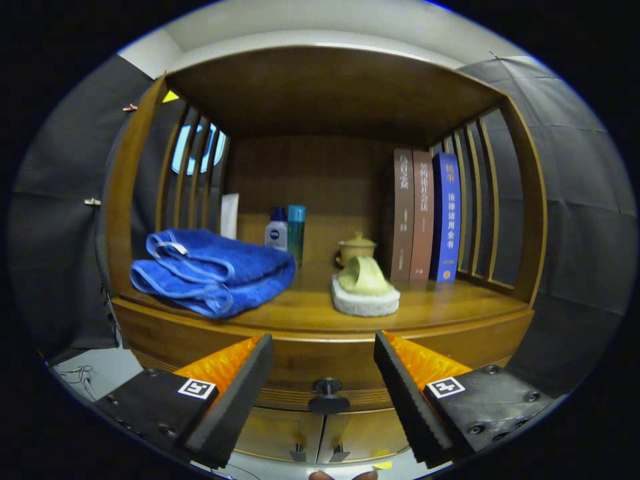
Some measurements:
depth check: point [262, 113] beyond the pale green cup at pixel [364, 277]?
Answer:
yes
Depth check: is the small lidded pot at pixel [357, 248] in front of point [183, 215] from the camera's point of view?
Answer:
no
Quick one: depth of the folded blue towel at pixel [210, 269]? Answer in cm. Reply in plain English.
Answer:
The depth of the folded blue towel at pixel [210, 269] is 21.0 cm.
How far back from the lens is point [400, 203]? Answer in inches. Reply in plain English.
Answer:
From where the picture was taken, point [400, 203] is about 13.7 in away.
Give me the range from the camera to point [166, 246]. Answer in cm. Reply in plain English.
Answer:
The estimated depth of point [166, 246] from the camera is 22.6 cm.
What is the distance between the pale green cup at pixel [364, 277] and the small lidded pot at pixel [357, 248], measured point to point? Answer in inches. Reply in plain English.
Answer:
The vector from the pale green cup at pixel [364, 277] to the small lidded pot at pixel [357, 248] has a length of 8.1 in.
